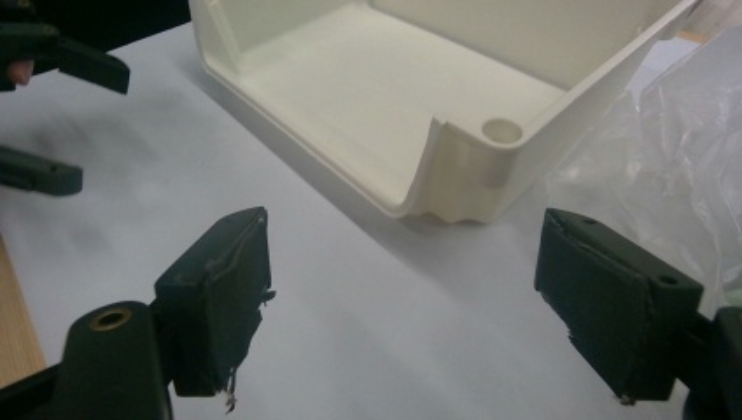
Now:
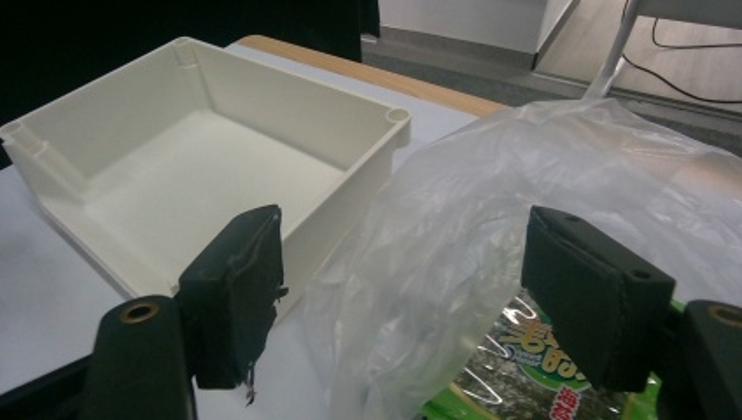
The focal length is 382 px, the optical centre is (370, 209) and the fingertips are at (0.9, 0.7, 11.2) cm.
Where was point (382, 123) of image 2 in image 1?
[635, 16]
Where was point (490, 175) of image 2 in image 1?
out of view
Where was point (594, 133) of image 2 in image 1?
out of view
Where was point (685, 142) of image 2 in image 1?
out of view
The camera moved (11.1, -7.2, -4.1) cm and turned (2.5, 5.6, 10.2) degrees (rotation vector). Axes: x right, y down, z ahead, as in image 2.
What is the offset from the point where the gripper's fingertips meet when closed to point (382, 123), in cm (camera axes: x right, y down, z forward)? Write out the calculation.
Same point in image 1: (635, 16)
Lens distortion: small
With the camera's turn undone = (635, 16) rotated by (-2.5, -5.6, -10.2) degrees = (545, 9)
Parallax in x = 545 - 382 = 163 px
Pixels from centre = 545 - 370 = 175 px
Depth = (focal length * move right - pixels from centre * move ahead) / parallax = (382 * 11.1 - 175 * (-4.1)) / 163 = (4240.2 - (-717.5)) / 163 = 4957.7 / 163 = 30.4 cm
Right of the camera = (x - centre x) * depth / focal length = (382 - 370) * 30.4 / 382 = 1.0 cm
Down from the camera = (y - centre y) * depth / focal length = (123 - 209) * 30.4 / 382 = -6.8 cm
From the fingertips = (right, down, depth) - fingertips = (1.0, -6.8, 30.4) - (0.9, 0.7, 11.2) = (0.1, -7.5, 19.2) cm
Between the fingers? no
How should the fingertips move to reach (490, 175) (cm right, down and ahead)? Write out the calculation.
Same point in image 1: out of view, so can't triangulate
Estimated depth ≈ 27.2 cm
Right of the camera = (x - centre x) * depth / focal length = (490 - 370) * 27.2 / 382 = 8.5 cm
Down from the camera = (y - centre y) * depth / focal length = (175 - 209) * 27.2 / 382 = -2.4 cm
From the fingertips = (right, down, depth) - fingertips = (8.5, -2.4, 27.2) - (0.9, 0.7, 11.2) = (7.6, -3.1, 16.0) cm
Between the fingers? no
